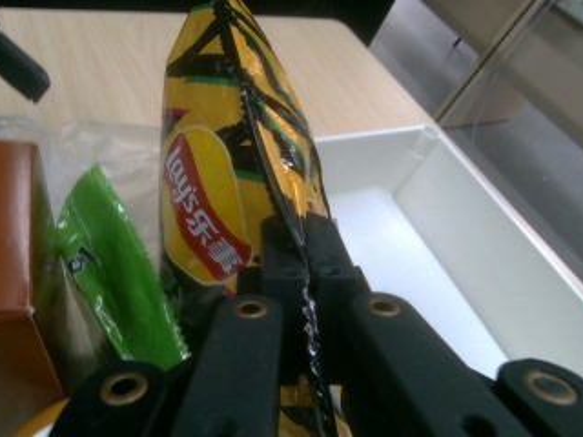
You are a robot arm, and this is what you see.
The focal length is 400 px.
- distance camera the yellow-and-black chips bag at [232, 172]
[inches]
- Approximately 4.8in.
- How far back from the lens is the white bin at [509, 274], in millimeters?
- Approximately 353mm.
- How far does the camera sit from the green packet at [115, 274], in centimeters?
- Approximately 14.2cm.
